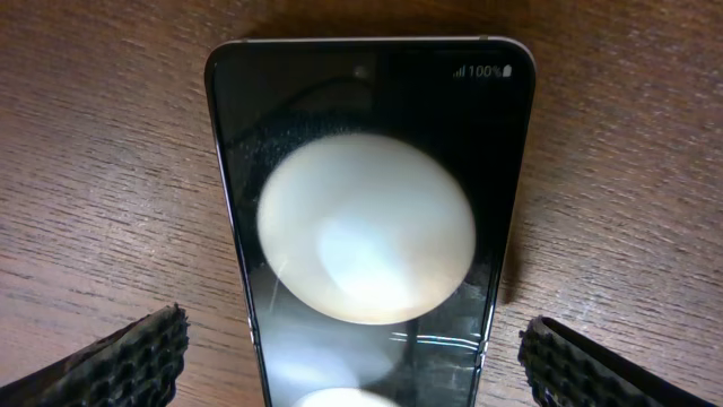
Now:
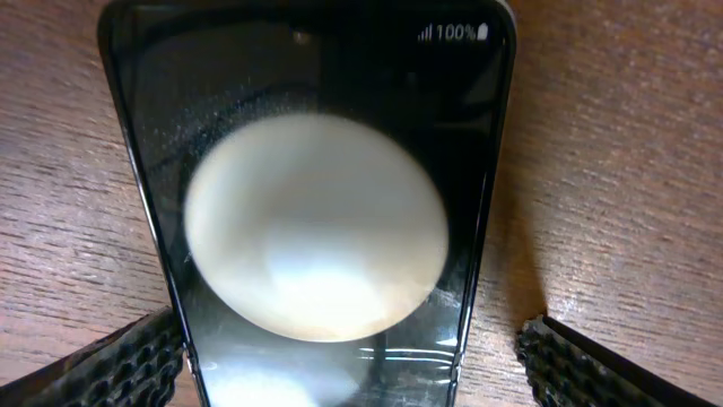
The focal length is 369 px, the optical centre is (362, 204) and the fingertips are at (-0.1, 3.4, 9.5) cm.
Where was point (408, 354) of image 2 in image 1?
[437, 340]
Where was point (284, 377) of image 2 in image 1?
[329, 353]
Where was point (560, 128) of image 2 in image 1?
[580, 148]
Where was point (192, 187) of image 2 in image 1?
[265, 190]
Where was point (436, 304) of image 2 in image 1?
[464, 297]
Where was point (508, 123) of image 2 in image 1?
[530, 143]
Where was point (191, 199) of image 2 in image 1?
[264, 200]
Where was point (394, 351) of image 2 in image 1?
[424, 337]
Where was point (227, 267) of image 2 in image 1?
[289, 256]
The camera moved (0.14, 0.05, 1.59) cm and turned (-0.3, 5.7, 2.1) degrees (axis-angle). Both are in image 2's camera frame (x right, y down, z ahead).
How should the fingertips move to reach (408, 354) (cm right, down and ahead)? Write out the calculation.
In image 1: (437, 340)
Lens distortion: small
Corrected for the turn = (437, 340) rotated by (0.3, -5.7, -2.1) degrees = (404, 334)
Parallax in y = 334 - 354 = -20 px
Pixels from centre = 334 - 204 = 130 px
Depth = (focal length * move down - pixels from centre * move ahead) / parallax = (369 * 0.05 - 130 * 1.59) / (-20) = (18.45 - 206.7) / (-20) = -188.25 / (-20) = 9.4 cm
Right of the camera = (x - centre x) * depth / focal length = (408 - 362) * 9.4 / 369 = 1.2 cm
Down from the camera = (y - centre y) * depth / focal length = (354 - 204) * 9.4 / 369 = 3.8 cm
Offset = (right, down, depth) - fingertips = (1.2, 3.8, 9.4) - (-0.1, 3.4, 9.5) = (1.3, 0.4, -0.1) cm
If I closed now, would that point be between the fingertips? yes
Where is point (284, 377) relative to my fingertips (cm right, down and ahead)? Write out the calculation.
In image 1: (329, 353)
Lens distortion: small
Corrected for the turn = (329, 353) rotated by (0.3, -5.7, -2.1) degrees = (297, 355)
Parallax in y = 355 - 377 = -22 px
Pixels from centre = 355 - 204 = 151 px
Depth = (focal length * move down - pixels from centre * move ahead) / parallax = (369 * 0.05 - 151 * 1.59) / (-22) = (18.45 - 240.09) / (-22) = -221.64 / (-22) = 10.1 cm
Right of the camera = (x - centre x) * depth / focal length = (284 - 362) * 10.1 / 369 = -2.1 cm
Down from the camera = (y - centre y) * depth / focal length = (377 - 204) * 10.1 / 369 = 4.7 cm
Offset = (right, down, depth) - fingertips = (-2.1, 4.7, 10.1) - (-0.1, 3.4, 9.5) = (-2.0, 1.3, 0.6) cm
If I closed now, would that point be between the fingertips? maybe
